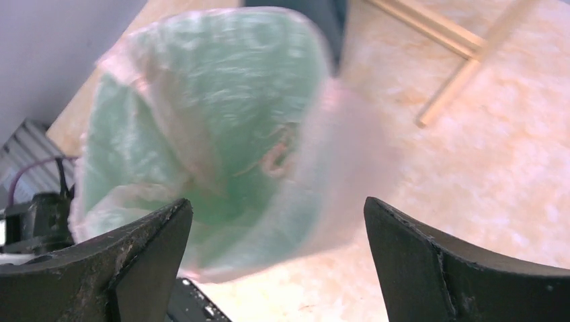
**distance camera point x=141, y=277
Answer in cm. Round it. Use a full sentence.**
From where the picture was taken, point x=141, y=277 is about 10 cm away.

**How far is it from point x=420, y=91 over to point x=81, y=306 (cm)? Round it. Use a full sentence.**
Going straight from point x=420, y=91 to point x=81, y=306 covers 49 cm.

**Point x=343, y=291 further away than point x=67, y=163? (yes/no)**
No

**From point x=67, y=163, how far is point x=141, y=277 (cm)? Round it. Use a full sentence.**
Measured in 3D, the distance from point x=67, y=163 to point x=141, y=277 is 62 cm.

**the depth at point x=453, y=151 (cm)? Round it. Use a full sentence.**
From the lens, point x=453, y=151 is about 43 cm away.

